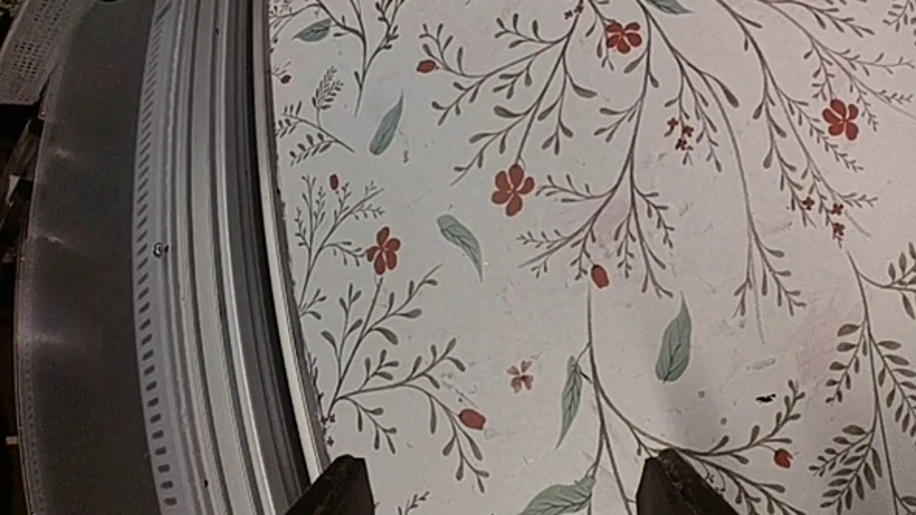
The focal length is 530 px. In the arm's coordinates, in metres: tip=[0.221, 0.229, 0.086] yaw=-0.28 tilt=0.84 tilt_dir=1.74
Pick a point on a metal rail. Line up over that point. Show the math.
Metal rail: at (188, 307)
Where the gripper would land: (609, 428)
Gap right in the image ≈ -0.250 m
Gap up in the image ≈ 0.051 m
Image right, in the arm's axes = (cos(yaw), sin(yaw)) = (cos(-0.28), sin(-0.28)) = (0.961, -0.276)
Image up, in the arm's axes = (-sin(yaw), cos(yaw)) = (0.276, 0.961)
Move = gap right × image right + gap up × image up = -0.250 × (0.961, -0.276) + 0.051 × (0.276, 0.961) = (-0.226, 0.118) m
Target = tip + move = (0.221, 0.229) + (-0.226, 0.118) = (-0.005, 0.347) m
Length of the move = √((-0.226)² + 0.118²) = 0.255 m
Already lined up (within 0.02 m)? 0.255 ≥ 0.02, so no
